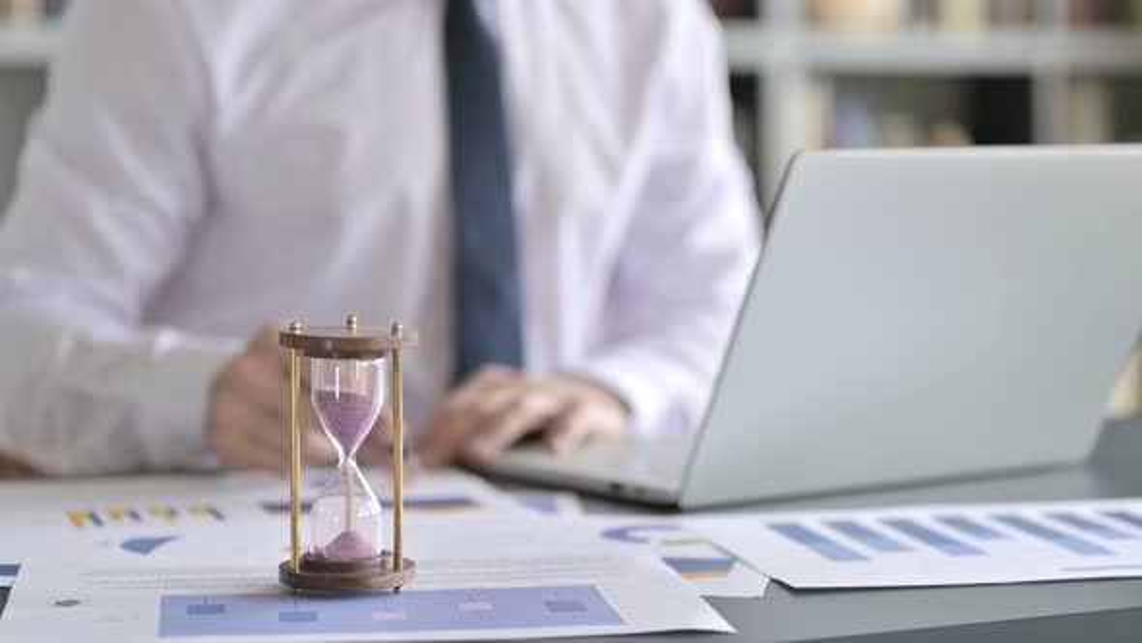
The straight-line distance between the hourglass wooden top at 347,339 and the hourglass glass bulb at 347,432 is 0.04 metres.
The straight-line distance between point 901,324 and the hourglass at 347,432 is 0.30 metres.
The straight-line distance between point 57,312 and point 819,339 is 0.49 metres.
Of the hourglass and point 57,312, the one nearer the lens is the hourglass.
